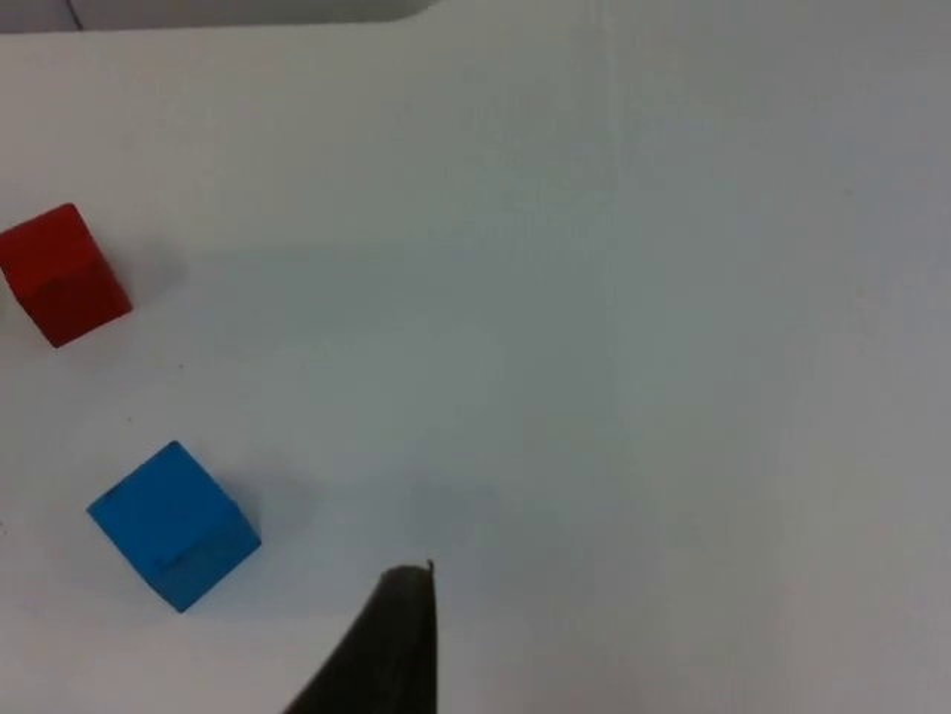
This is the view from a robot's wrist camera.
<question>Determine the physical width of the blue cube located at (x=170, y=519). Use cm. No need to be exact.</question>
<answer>About 7 cm.</answer>
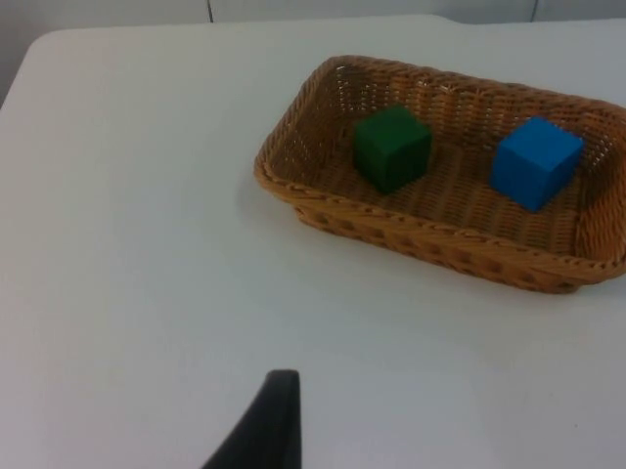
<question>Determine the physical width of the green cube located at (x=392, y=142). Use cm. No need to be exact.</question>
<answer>About 7 cm.</answer>
